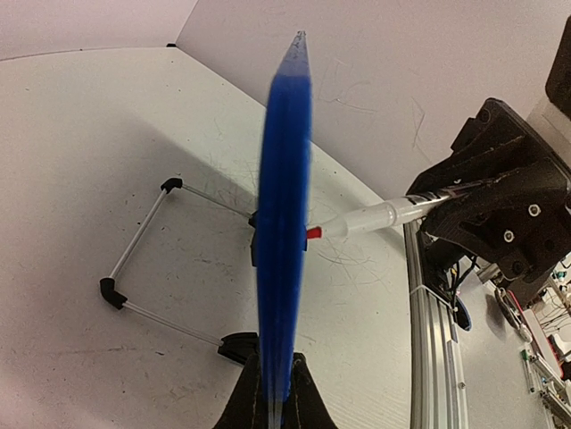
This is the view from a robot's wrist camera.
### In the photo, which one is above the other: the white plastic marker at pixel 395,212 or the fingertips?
the white plastic marker at pixel 395,212

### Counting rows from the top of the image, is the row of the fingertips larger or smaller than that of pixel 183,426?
smaller

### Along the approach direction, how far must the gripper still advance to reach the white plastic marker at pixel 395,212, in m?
0.032 metres

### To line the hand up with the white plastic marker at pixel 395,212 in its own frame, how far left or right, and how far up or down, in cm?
4.2 centimetres to the right / 4.1 centimetres up

